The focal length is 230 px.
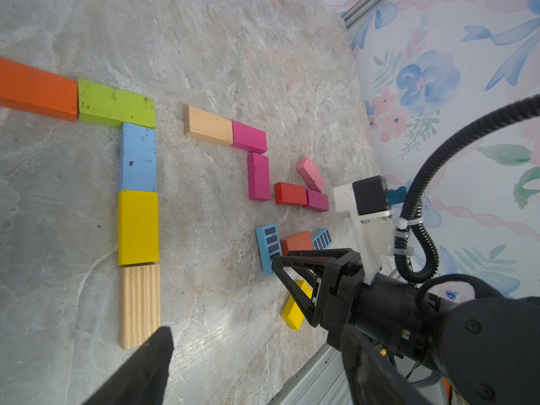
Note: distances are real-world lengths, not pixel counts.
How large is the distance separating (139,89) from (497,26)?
76.4 cm

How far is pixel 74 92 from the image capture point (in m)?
0.179

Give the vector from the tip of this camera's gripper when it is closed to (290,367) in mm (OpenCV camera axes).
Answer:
(31, 154, 207)

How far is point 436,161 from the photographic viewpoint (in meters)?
0.161

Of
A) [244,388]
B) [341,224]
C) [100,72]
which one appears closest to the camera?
[100,72]

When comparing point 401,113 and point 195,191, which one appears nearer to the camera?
point 195,191

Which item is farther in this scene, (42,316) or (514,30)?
(514,30)

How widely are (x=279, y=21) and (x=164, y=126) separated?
351mm

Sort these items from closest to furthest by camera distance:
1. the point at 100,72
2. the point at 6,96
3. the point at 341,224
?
the point at 6,96
the point at 100,72
the point at 341,224

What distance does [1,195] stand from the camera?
14.9cm

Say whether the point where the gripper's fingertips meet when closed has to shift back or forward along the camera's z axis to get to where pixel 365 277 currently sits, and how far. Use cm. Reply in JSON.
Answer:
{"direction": "forward", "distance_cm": 12.3}

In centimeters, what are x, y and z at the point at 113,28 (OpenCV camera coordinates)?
(-16.0, -16.7, 22.5)

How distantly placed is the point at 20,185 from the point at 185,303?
0.522 feet

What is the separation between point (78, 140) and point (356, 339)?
0.241 meters

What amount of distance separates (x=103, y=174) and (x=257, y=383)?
0.268m

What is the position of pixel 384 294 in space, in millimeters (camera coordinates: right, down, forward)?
(102, 78, 208)

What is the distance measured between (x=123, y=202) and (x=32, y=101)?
9.1 centimetres

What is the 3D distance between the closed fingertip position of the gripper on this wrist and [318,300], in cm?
14.3

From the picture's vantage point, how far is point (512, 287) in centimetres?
56.0

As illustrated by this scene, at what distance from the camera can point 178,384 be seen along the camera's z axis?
20.4 cm

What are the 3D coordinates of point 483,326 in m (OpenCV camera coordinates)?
(0.117, 0.064, 0.130)

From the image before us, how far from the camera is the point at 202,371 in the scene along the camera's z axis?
0.728 feet

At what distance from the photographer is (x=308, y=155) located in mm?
428

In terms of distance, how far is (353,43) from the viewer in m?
0.758

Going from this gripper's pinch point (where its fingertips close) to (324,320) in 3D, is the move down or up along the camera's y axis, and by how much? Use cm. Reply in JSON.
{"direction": "down", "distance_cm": 5.1}

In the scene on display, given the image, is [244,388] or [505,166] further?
[505,166]

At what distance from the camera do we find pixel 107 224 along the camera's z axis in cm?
18.9
